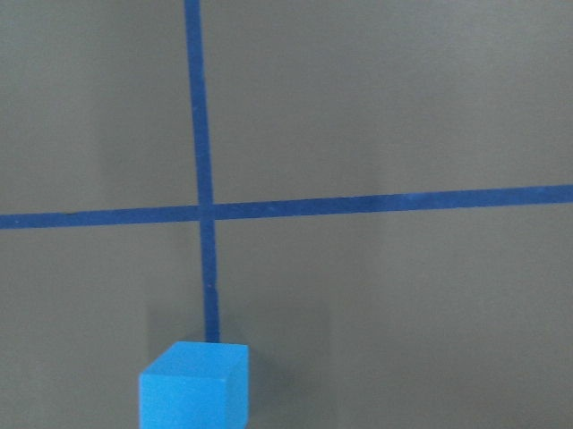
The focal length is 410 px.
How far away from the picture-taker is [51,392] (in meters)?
0.291

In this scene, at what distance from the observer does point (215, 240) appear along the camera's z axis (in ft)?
0.863

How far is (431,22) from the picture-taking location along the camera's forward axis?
0.232m

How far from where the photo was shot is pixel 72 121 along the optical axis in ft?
0.896

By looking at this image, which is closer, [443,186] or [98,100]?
[443,186]

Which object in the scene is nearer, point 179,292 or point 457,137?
point 457,137

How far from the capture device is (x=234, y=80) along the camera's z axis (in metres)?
0.253

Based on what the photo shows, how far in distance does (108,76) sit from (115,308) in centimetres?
15.4

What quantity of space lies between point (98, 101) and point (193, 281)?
0.438 ft

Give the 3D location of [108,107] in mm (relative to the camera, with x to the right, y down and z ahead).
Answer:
(-116, -69, 268)

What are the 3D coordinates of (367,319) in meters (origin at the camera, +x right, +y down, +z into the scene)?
(0.049, 0.065, 0.251)

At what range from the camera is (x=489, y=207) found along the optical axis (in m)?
0.235

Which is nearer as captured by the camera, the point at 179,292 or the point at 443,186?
the point at 443,186

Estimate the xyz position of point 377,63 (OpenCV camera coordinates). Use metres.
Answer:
(0.052, -0.087, 0.239)

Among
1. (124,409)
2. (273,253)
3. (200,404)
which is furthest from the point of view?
(124,409)

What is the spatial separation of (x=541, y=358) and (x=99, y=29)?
0.335 meters

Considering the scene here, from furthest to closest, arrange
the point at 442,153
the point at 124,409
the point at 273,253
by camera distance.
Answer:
the point at 124,409 > the point at 273,253 > the point at 442,153

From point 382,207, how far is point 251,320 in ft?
0.356

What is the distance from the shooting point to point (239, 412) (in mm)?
241

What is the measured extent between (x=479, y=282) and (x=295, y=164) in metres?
0.128

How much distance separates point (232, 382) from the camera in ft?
0.743

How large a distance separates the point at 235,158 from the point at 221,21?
0.084m

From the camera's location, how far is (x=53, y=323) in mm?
287
